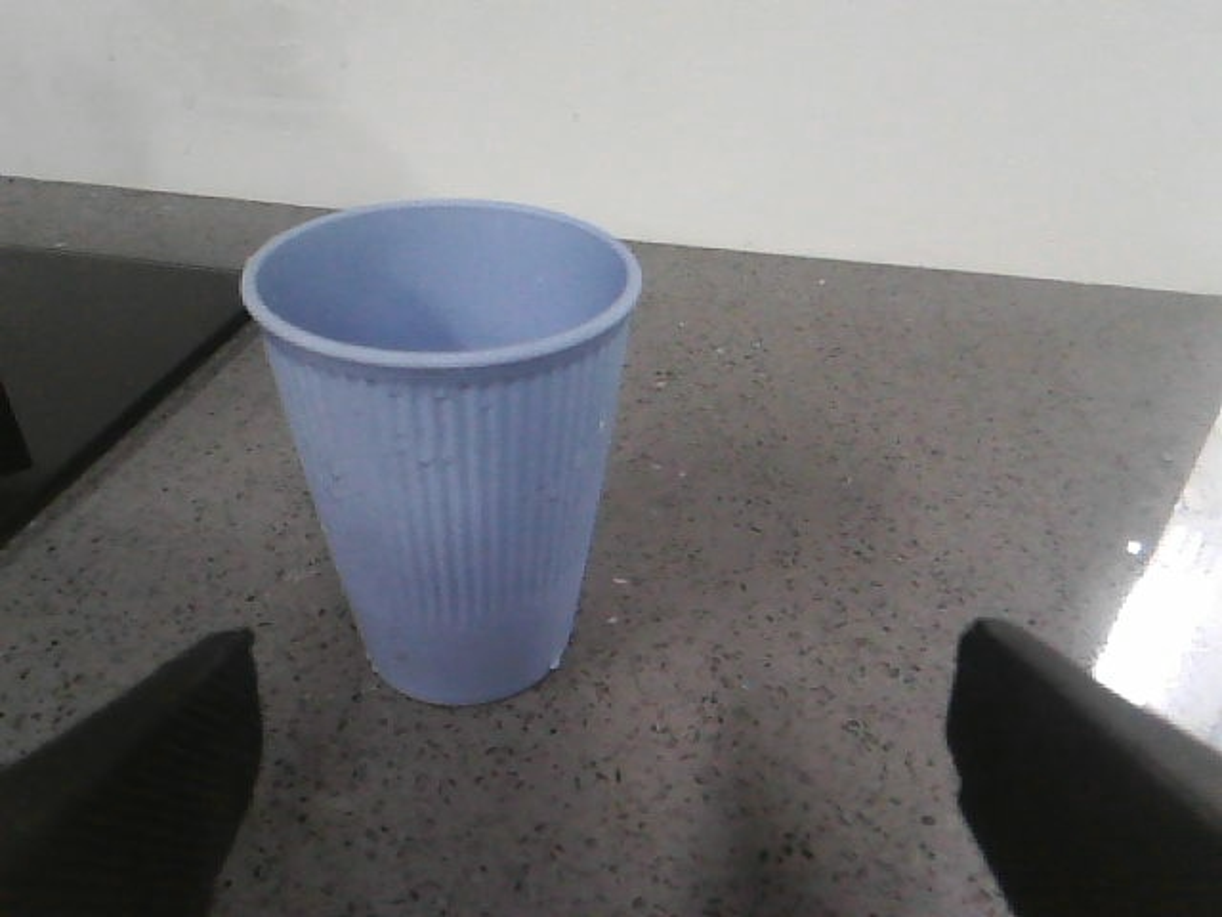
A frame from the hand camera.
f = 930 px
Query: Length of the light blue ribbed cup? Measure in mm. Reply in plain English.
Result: Physically, the light blue ribbed cup is about 116 mm in length.
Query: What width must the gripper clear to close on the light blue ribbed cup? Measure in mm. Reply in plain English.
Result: The physical width of the light blue ribbed cup comes out to 68 mm.
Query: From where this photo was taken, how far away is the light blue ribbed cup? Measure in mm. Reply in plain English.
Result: Looking through the camera, the light blue ribbed cup is about 239 mm away.
